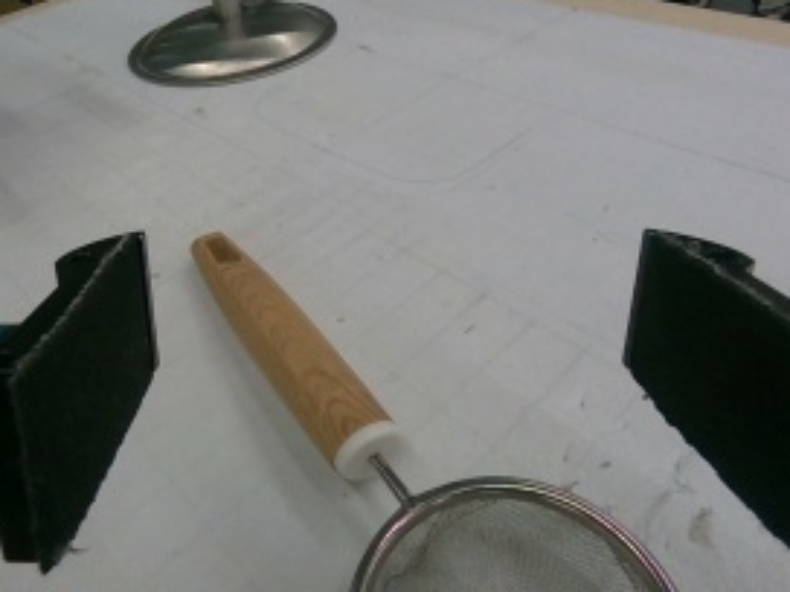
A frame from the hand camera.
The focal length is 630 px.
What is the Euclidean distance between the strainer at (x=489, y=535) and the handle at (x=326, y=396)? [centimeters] My estimate is 5.3 cm.
